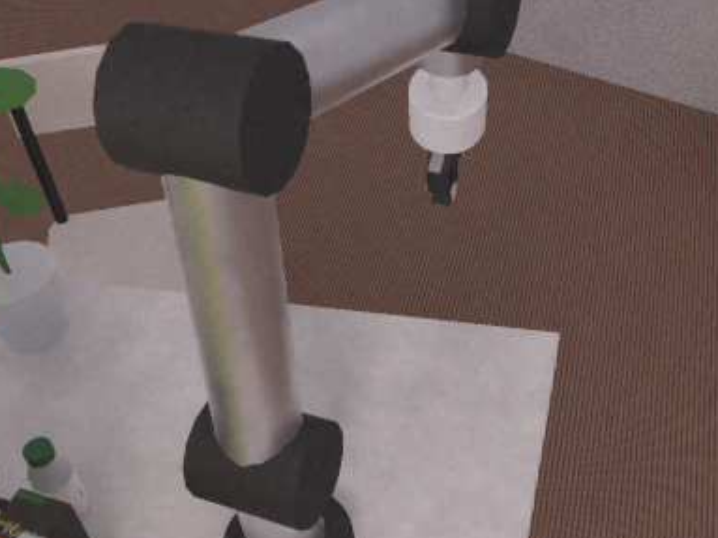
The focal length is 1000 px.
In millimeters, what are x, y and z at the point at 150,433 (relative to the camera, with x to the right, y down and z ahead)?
(-243, 193, 1164)

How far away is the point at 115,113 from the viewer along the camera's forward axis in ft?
2.20

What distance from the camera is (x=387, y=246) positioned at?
277.6 cm

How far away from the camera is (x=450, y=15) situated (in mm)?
904

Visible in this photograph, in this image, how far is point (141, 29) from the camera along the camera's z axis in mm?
686

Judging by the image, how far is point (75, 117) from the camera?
2084 mm

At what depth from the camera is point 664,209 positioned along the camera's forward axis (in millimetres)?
2776

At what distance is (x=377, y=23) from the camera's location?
811 mm

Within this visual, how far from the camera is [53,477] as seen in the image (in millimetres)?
1020

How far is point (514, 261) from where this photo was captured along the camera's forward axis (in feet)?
8.79
